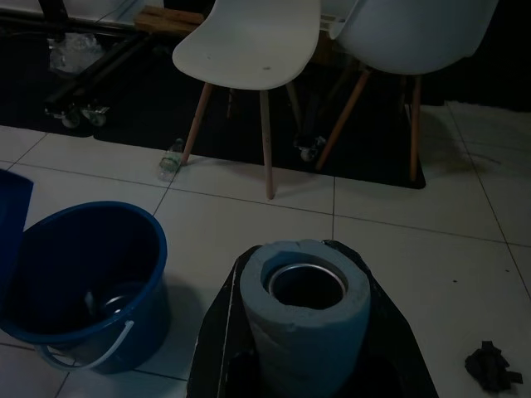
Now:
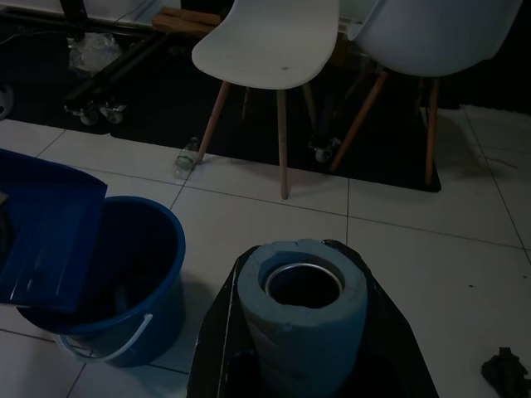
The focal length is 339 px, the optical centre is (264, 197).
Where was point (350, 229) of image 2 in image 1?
[336, 228]
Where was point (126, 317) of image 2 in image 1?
[106, 324]
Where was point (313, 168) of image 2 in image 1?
[298, 167]
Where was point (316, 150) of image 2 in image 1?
[301, 149]
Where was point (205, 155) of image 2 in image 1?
[190, 156]
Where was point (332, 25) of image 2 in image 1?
[313, 24]
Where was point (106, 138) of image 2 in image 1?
[89, 140]
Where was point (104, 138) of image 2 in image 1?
[87, 140]
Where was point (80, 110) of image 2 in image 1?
[62, 113]
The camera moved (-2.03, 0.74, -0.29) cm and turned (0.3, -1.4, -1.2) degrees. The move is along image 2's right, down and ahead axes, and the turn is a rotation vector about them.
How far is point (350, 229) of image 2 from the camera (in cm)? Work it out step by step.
Same point in image 1: (336, 228)
Lens distortion: small
Corrected for the turn = (336, 228) rotated by (-0.3, 1.4, 1.2) degrees = (344, 232)
Disparity in x = 344 − 350 = -6 px, too small to triangulate
Estimated depth ≈ 108.6 cm
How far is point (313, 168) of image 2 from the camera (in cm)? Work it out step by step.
Same point in image 1: (298, 167)
Lens distortion: small
Corrected for the turn = (298, 167) rotated by (-0.3, 1.4, 1.2) degrees = (307, 170)
Disparity in x = 307 − 313 = -6 px, too small to triangulate
Estimated depth ≈ 128.4 cm
